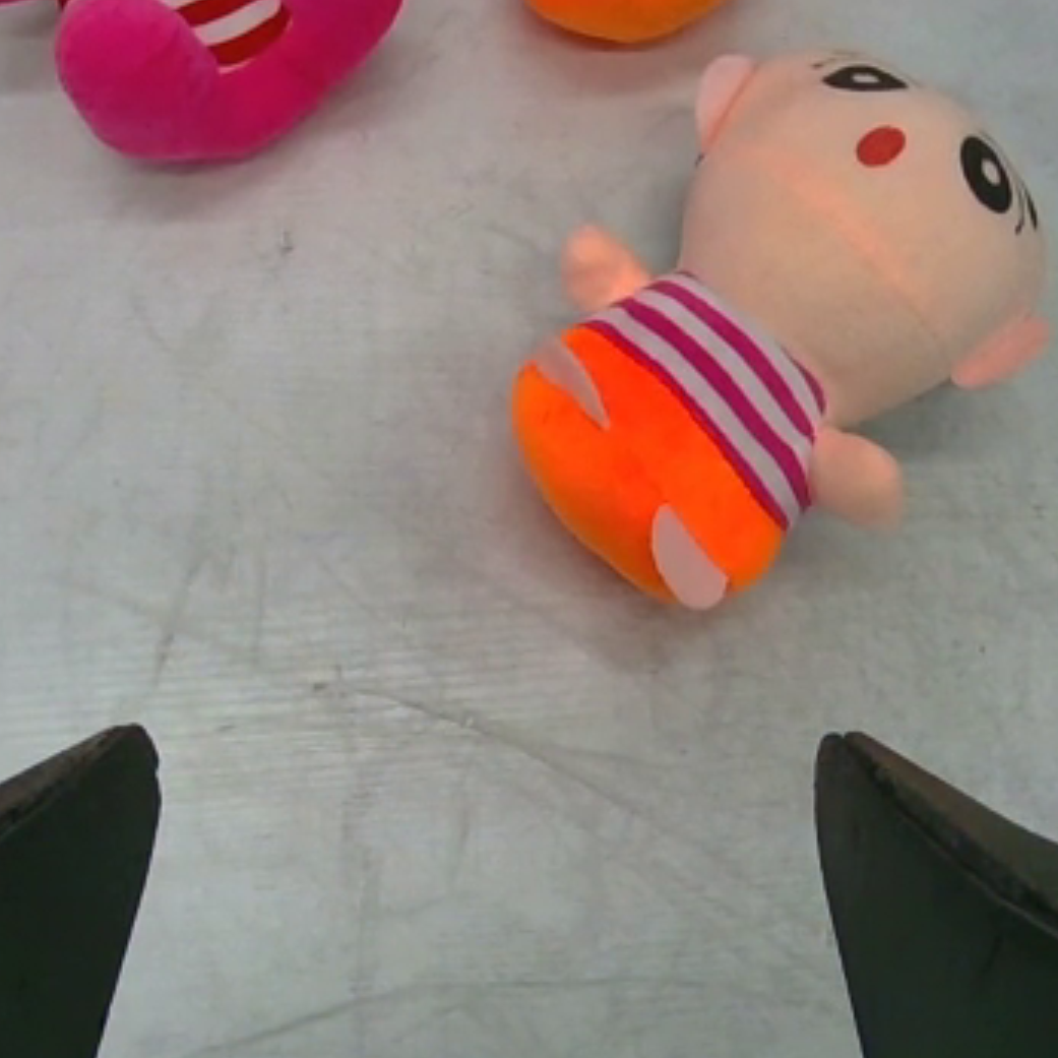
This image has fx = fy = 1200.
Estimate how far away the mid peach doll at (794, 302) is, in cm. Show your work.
Physical span ≈ 15.6 cm
Edges: (586, 546), (963, 107)
Apparent span = √((963 − 586)² + (546 − 107)²) = 579 px
Depth = focal length × physical span ÷ apparent span = 1200 × 15.6 ÷ 579 = 32.3 cm
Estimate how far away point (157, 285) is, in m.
0.38
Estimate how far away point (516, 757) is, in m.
0.36
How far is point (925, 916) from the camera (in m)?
0.11
